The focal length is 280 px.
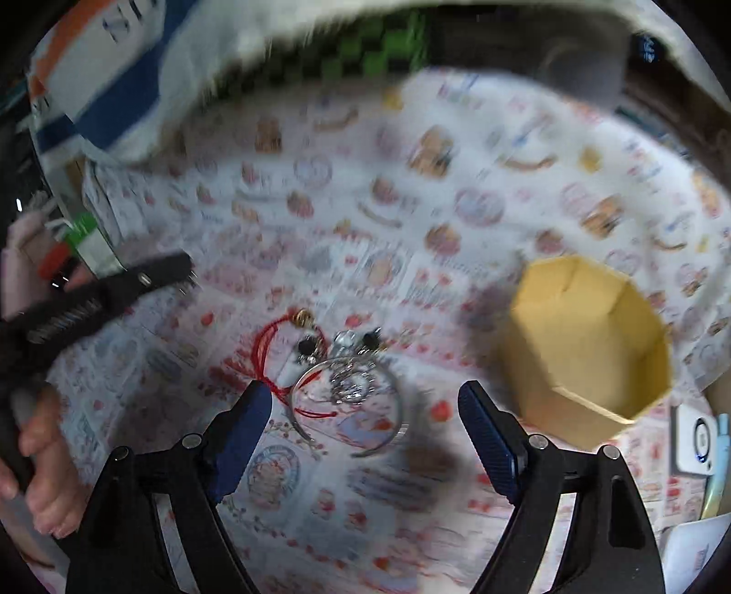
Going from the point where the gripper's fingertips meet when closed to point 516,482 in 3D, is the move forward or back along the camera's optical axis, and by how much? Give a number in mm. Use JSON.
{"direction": "back", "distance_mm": 70}

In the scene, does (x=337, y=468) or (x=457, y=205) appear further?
(x=457, y=205)

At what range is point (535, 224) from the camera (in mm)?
167

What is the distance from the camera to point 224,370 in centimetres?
16.4

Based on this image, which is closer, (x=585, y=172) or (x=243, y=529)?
(x=243, y=529)

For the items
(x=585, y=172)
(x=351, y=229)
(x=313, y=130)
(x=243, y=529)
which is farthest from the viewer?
(x=351, y=229)

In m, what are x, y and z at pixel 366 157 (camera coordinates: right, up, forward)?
(0.000, 0.107, 0.179)

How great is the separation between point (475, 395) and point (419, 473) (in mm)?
57

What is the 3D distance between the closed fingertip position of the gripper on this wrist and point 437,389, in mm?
44

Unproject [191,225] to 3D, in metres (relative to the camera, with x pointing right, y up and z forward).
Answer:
(-0.220, 0.104, 0.293)

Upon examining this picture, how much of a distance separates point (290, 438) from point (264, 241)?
180 mm

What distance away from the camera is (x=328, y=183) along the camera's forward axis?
8.19 inches

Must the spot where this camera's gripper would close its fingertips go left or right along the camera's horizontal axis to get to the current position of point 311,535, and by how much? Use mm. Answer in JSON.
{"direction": "left", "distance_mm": 27}

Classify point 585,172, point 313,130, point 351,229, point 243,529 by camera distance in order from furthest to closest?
point 351,229, point 313,130, point 585,172, point 243,529

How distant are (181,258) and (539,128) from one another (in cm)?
22.5

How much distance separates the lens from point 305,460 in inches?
5.02

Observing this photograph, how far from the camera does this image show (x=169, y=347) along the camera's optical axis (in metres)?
0.175

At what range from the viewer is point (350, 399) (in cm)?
14.9

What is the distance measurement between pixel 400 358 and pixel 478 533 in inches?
4.32

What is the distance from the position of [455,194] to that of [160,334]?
0.820 feet

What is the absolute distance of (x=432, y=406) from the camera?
0.142 meters

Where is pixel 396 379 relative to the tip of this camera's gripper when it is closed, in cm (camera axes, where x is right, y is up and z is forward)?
(1.6, -0.4, 2.6)

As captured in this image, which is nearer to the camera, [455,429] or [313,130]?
[455,429]

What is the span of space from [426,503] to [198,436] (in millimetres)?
105

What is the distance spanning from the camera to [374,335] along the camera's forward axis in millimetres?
176

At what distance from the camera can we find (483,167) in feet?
0.503

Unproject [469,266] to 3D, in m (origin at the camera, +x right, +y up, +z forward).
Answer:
(0.080, 0.032, 0.206)
